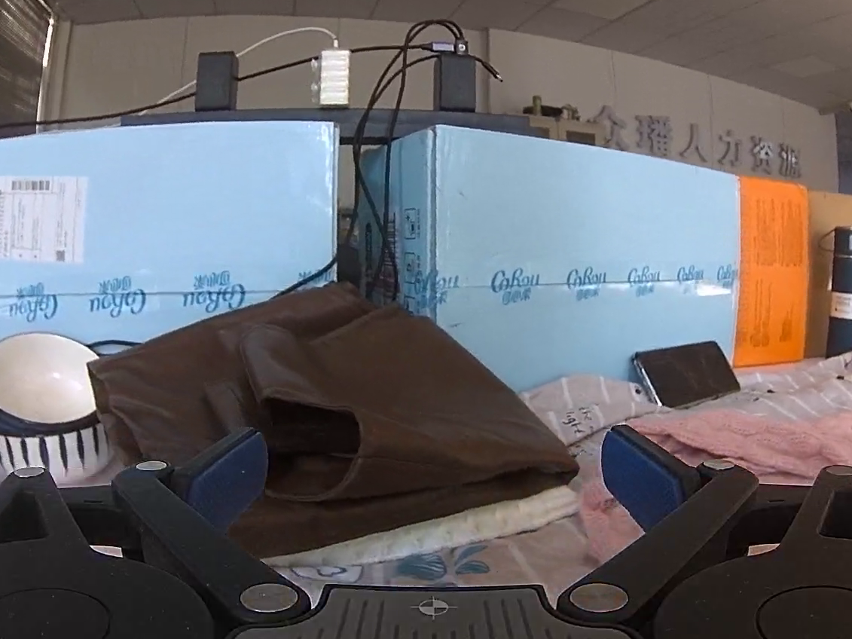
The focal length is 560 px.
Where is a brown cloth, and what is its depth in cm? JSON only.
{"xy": [381, 422], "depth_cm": 23.3}
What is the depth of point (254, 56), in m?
3.730
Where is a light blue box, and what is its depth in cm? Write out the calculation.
Location: (561, 258)
Edge pixels: (551, 379), (571, 143)
Size in pixels = sqrt((571 - 551)^2 + (379 - 143)^2) = 237 px
True size ≈ 22.7 cm
Depth = focal length * true size / size in pixels = 560 * 22.7 / 237 = 53.6 cm
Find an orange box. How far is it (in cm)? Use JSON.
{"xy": [774, 262], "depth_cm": 73.6}
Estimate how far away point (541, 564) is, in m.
0.259
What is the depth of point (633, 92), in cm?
449.6
